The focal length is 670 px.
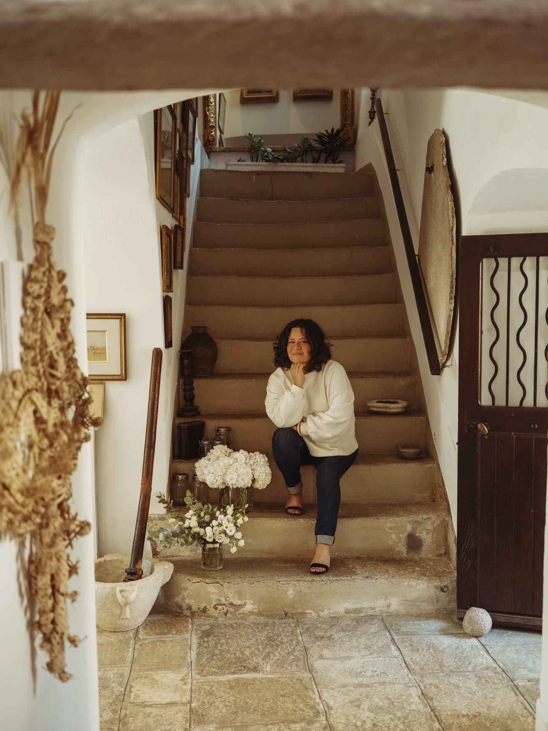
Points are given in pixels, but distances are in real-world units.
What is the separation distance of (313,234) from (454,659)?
3.26m

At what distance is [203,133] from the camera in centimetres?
640

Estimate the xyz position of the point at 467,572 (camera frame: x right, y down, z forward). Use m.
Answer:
(0.87, 0.93, 3.01)

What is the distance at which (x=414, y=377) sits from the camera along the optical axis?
4121mm

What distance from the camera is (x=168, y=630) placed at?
2979 millimetres

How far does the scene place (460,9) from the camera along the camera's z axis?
0.93m

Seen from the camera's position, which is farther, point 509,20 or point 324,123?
point 324,123

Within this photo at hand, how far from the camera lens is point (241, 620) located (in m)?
3.09

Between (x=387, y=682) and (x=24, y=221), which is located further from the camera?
(x=387, y=682)

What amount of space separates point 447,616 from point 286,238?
300 cm

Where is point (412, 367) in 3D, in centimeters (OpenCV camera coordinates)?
(88, 1, 424)

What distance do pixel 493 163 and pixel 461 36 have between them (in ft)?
5.92

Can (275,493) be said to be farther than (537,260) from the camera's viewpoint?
Yes

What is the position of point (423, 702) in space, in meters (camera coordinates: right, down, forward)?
(0.54, 1.21, 2.40)

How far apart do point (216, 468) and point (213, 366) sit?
1.07 metres

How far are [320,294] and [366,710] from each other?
2842mm

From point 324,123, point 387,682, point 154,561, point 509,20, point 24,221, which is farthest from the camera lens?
point 324,123

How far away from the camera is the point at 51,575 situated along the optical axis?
4.97 ft

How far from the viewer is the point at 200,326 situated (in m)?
4.23

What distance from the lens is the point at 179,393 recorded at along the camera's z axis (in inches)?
157

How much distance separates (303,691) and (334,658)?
0.89 ft

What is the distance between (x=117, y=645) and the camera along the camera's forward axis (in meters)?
2.83

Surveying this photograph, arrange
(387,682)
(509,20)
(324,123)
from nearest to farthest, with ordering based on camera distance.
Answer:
(509,20) → (387,682) → (324,123)
